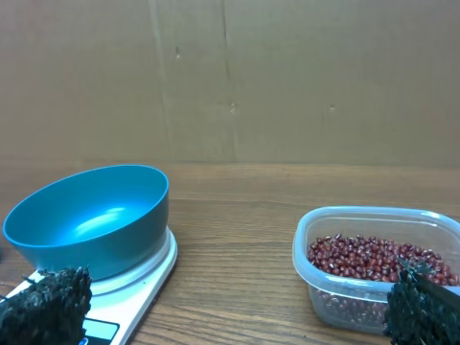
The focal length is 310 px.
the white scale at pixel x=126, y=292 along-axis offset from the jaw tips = 16cm.
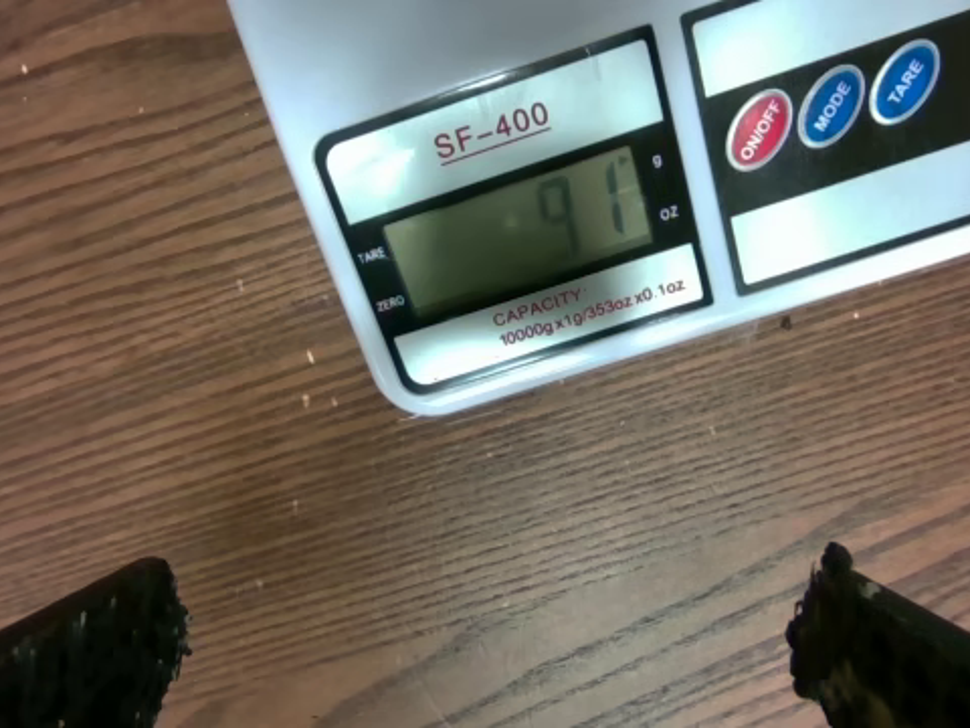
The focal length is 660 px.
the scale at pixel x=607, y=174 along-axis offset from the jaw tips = 6cm.
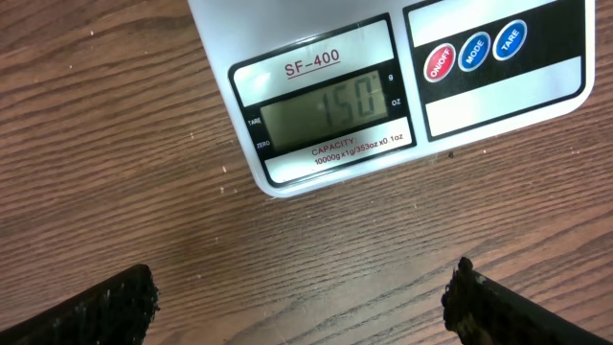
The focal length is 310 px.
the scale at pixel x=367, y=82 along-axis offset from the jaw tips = 6cm.
